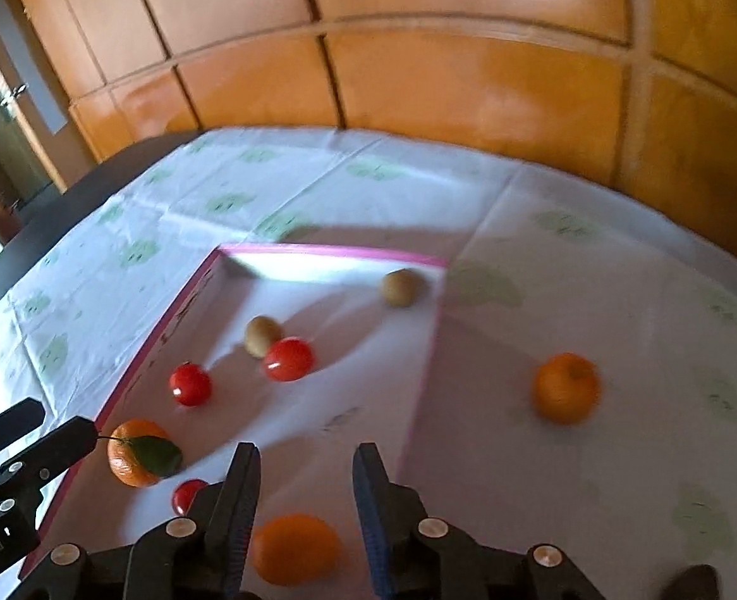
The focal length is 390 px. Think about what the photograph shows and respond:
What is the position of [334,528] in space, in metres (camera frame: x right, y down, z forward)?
(-0.014, 0.112, 0.169)

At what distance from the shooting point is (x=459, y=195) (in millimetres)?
357

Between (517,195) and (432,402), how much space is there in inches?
9.25

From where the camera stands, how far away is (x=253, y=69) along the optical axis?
0.533m

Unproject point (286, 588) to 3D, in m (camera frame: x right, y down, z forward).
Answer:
(-0.035, 0.139, 0.147)

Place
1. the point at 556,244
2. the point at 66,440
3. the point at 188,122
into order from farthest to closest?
the point at 188,122
the point at 556,244
the point at 66,440

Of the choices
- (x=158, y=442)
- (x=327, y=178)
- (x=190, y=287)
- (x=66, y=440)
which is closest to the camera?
(x=66, y=440)

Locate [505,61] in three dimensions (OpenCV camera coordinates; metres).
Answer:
(0.155, -0.255, 0.340)

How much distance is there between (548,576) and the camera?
2.21 inches

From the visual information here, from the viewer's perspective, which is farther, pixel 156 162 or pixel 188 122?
pixel 188 122

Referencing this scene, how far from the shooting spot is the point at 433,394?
0.219 m

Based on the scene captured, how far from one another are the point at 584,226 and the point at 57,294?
58.0cm

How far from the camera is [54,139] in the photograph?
4.743 ft

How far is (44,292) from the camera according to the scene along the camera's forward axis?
38.3 cm

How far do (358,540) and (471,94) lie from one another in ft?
1.441

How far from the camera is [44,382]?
0.872 feet

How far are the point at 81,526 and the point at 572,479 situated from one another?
11.82 inches

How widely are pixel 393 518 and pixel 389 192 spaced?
1.087ft

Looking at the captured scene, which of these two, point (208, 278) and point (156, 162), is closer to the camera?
point (208, 278)

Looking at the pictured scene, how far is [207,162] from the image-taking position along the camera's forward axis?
1.724ft

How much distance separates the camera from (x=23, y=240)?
21.85 inches

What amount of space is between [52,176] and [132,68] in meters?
1.319
